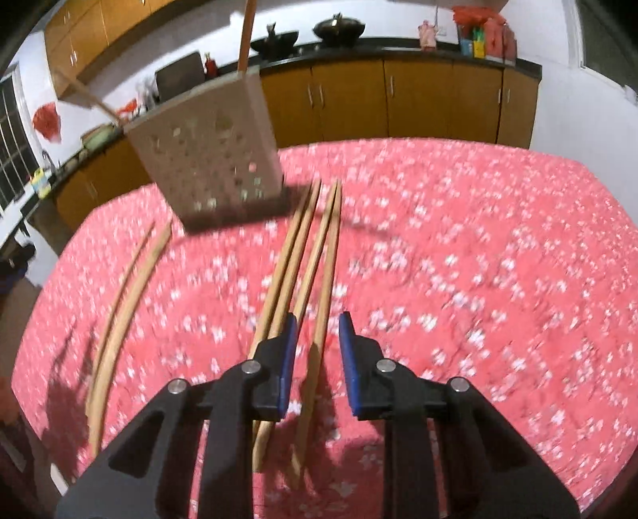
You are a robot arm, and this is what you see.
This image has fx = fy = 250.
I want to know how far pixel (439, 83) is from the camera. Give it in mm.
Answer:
970mm.
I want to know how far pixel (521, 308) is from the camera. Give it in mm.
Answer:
132mm.
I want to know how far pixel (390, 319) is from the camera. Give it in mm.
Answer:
151mm.
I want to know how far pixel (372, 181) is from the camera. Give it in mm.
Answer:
261mm.
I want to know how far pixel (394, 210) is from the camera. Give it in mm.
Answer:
223mm.
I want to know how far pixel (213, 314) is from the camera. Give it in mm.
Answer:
175mm.
